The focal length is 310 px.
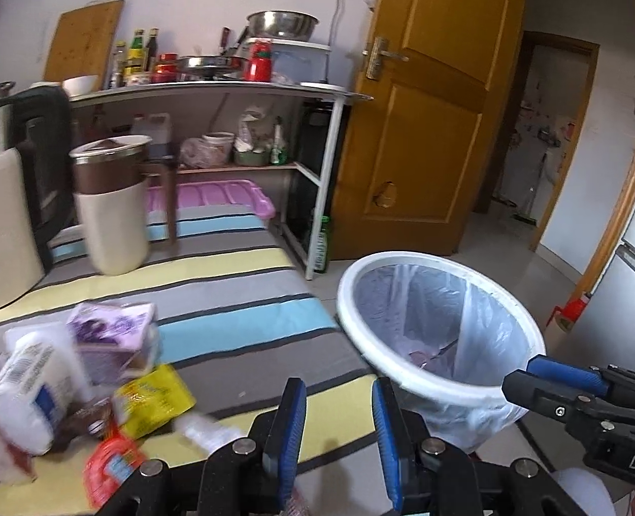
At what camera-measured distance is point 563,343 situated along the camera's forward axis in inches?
23.83

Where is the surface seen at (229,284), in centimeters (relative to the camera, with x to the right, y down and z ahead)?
(-8.8, 2.5, 30.2)

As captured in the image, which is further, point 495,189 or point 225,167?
point 495,189

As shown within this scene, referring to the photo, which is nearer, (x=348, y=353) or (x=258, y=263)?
(x=348, y=353)

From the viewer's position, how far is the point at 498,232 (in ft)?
7.786

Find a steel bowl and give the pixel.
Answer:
(283, 24)

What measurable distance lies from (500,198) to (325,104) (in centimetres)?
239.3

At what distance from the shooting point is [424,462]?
65mm

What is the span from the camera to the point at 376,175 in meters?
1.261

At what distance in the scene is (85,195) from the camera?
0.237 meters

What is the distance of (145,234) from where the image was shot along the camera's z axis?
0.309m

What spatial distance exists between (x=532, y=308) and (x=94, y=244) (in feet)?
5.860

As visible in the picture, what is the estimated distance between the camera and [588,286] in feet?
2.923

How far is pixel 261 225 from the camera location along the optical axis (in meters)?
0.436

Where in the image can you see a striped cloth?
[254,316]

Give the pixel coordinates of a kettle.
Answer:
[5, 174]

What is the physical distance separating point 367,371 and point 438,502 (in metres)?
0.187

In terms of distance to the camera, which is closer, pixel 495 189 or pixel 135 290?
pixel 135 290

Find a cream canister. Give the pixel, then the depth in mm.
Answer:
(114, 204), 254 mm

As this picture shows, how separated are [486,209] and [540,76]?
1.704m

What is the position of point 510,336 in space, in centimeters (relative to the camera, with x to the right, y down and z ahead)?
(24.3, 9.2, 33.0)

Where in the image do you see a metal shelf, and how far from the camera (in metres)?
[224, 88], 0.806 metres
